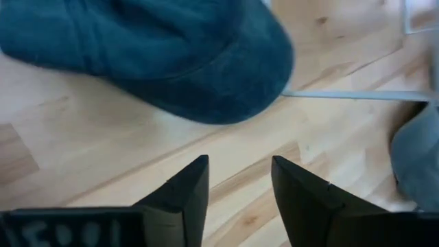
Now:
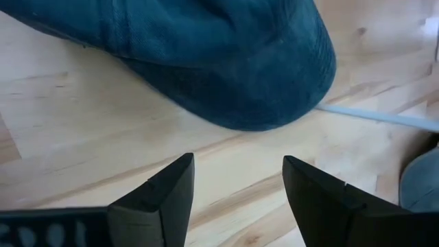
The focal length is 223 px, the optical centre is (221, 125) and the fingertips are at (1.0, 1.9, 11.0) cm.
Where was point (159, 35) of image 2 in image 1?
[131, 58]
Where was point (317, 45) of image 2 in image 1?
[272, 41]
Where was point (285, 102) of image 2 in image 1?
[252, 94]
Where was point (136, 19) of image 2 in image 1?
[111, 49]
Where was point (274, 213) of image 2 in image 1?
[265, 196]
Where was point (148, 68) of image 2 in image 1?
[130, 84]
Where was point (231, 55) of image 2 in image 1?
[193, 63]
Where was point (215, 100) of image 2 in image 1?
[191, 101]
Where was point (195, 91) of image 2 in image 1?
[173, 97]
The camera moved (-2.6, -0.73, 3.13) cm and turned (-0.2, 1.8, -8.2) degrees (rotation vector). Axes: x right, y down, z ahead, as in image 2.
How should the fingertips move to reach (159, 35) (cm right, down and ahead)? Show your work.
In image 1: (131, 58)
Lens distortion: small
Corrected for the turn = (131, 58) rotated by (0.2, -1.8, 8.2) degrees = (133, 43)
Parallax in x = 133 − 159 = -26 px
Pixels from centre = 133 − 221 = -88 px
Depth = (focal length × move right − pixels from centre × move ahead) ÷ parallax = (223 × (-2.6) − (-88) × 3.13) ÷ (-26) = (-579.8 − (-275.44)) ÷ (-26) = -304.36 ÷ (-26) = 11.7 cm
Right of the camera = (x − centre x) × depth ÷ focal length = (159 − 221) × 11.7 ÷ 223 = -3.3 cm
Down from the camera = (y − centre y) × depth ÷ focal length = (35 − 125) × 11.7 ÷ 223 = -4.7 cm
Offset = (right, down, depth) − fingertips = (-3.3, -4.7, 11.7) − (1.0, 1.9, 11.0) = (-4.3, -6.6, 0.7) cm
Is that point where the fingertips would close? no
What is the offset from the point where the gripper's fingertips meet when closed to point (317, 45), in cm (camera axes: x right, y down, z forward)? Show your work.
In image 1: (272, 41)
Lens distortion: small
Corrected for the turn = (272, 41) rotated by (0.2, -1.8, 8.2) degrees = (276, 48)
Parallax in x = 276 − 317 = -41 px
Pixels from centre = 276 − 221 = 55 px
Depth = (focal length × move right − pixels from centre × move ahead) ÷ parallax = (223 × (-2.6) − 55 × 3.13) ÷ (-41) = (-579.8 − 172.15) ÷ (-41) = -751.95 ÷ (-41) = 18.3 cm
Right of the camera = (x − centre x) × depth ÷ focal length = (317 − 221) × 18.3 ÷ 223 = 7.9 cm
Down from the camera = (y − centre y) × depth ÷ focal length = (45 − 125) × 18.3 ÷ 223 = -6.6 cm
Offset = (right, down, depth) − fingertips = (7.9, -6.6, 18.3) − (1.0, 1.9, 11.0) = (6.9, -8.5, 7.3) cm
Is that point where the fingertips would close? no
